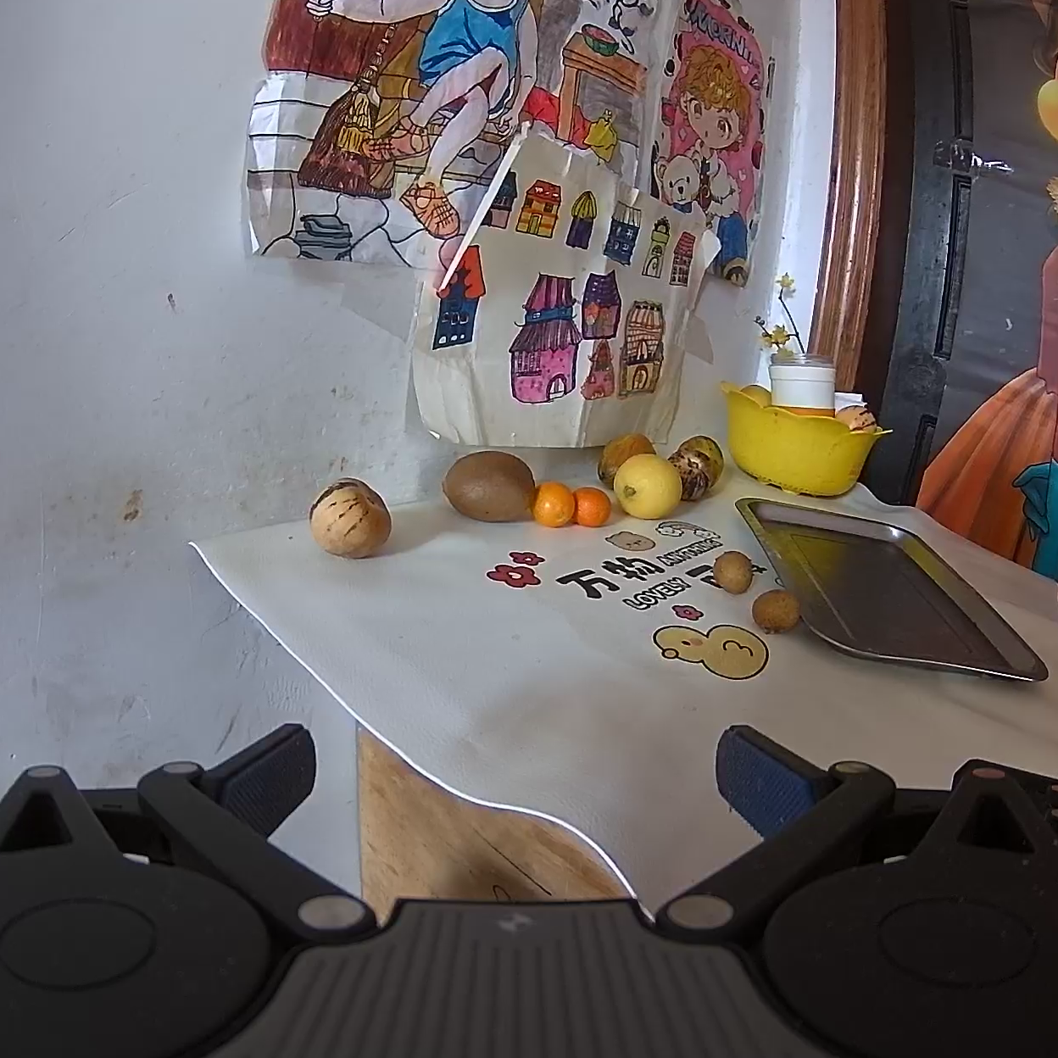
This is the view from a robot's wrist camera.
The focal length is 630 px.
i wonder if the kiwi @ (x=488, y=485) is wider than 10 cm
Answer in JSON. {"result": false}
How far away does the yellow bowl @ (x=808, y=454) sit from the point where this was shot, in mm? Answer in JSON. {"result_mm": 639}
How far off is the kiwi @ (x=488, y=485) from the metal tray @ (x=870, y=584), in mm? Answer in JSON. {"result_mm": 316}
